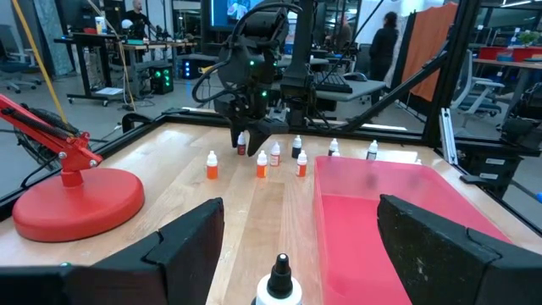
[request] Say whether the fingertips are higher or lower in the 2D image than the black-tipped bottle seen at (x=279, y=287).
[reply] In the 2D image, the fingertips appear higher than the black-tipped bottle seen at (x=279, y=287).
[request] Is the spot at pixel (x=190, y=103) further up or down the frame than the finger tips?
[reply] In the frame, the spot at pixel (x=190, y=103) appears further up.
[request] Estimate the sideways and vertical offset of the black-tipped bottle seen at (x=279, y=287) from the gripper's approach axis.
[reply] Move 0.2 in left and 2.9 in down.
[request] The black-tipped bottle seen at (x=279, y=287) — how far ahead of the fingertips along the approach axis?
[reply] About 1.2 in.
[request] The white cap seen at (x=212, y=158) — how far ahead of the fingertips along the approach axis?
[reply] About 15.0 in.
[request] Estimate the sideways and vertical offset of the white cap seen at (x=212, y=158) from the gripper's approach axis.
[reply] Move 4.9 in left and 4.8 in down.
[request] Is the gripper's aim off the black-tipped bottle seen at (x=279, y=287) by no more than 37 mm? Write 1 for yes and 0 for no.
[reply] 0
